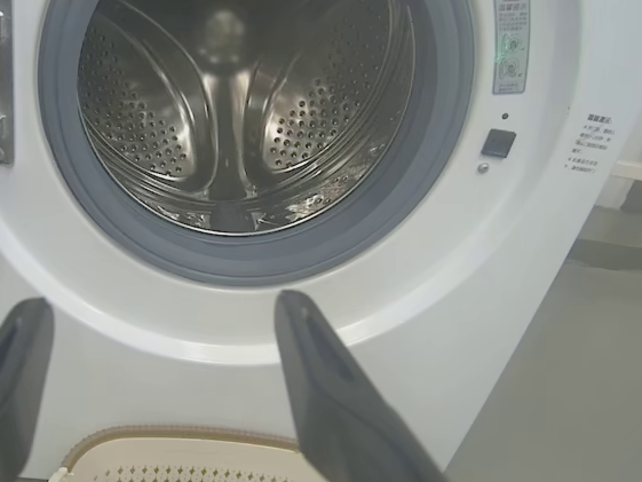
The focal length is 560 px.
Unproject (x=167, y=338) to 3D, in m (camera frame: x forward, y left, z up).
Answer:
(0.519, 0.140, -0.091)

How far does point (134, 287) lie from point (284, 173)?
165 mm

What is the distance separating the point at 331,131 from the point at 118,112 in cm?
17.0

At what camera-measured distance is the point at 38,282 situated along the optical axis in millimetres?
445

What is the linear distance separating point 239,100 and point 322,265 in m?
0.165

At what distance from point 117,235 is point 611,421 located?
838mm

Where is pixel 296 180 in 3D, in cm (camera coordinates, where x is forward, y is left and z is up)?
(48.6, 2.0, 5.1)

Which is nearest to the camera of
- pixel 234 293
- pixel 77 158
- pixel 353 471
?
pixel 353 471

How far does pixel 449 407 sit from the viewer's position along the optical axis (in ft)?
2.028

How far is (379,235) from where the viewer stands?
1.685ft

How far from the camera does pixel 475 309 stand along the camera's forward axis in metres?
0.554

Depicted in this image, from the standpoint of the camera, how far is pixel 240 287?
0.518 metres

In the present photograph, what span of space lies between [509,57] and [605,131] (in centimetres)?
9.5

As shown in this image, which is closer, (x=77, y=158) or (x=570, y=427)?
(x=77, y=158)

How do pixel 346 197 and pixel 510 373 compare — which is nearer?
pixel 346 197

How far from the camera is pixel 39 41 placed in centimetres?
36.1

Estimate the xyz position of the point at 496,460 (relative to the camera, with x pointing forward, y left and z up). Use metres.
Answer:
(0.844, -0.223, -0.289)

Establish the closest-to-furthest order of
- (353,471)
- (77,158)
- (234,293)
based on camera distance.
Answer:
1. (353,471)
2. (77,158)
3. (234,293)

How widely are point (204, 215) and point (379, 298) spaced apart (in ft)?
0.582

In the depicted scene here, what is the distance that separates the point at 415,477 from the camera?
77 mm

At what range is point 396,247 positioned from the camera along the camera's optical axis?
527mm

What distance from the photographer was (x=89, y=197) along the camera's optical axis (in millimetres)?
429

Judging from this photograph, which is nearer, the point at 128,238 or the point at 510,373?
the point at 128,238
